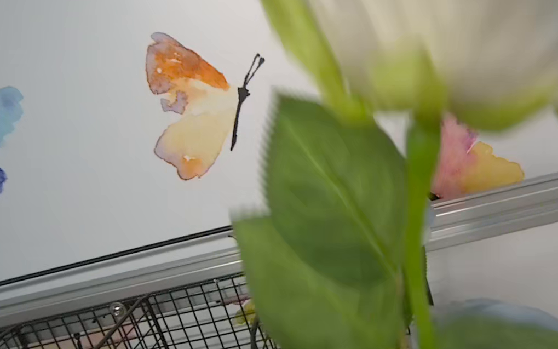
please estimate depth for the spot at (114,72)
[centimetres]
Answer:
Around 35.1 centimetres
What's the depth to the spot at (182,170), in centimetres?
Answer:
Around 35.6 centimetres
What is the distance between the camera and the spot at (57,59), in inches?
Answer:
Around 14.1 inches
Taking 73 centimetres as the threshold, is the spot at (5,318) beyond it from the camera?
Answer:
No
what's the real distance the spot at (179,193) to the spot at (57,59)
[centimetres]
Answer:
Around 13.6 centimetres
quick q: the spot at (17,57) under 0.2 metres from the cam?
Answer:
No
